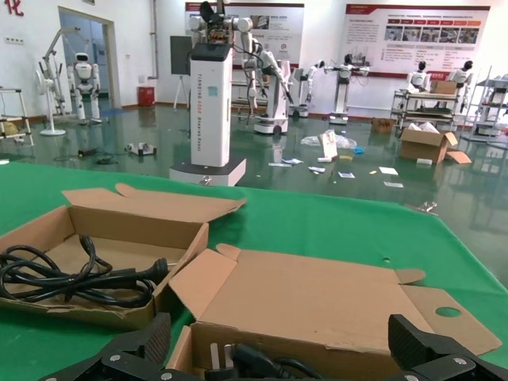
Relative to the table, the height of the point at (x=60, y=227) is 2.5 cm.
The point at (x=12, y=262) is 4.9 cm above the table.
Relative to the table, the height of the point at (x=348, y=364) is 3.3 cm.
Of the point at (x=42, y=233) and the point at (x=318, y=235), the point at (x=318, y=235) is lower.
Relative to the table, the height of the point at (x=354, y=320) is 3.4 cm.
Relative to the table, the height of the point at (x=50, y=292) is 1.8 cm.
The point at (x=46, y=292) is 1.8 cm above the table.
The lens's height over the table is 26.7 cm.
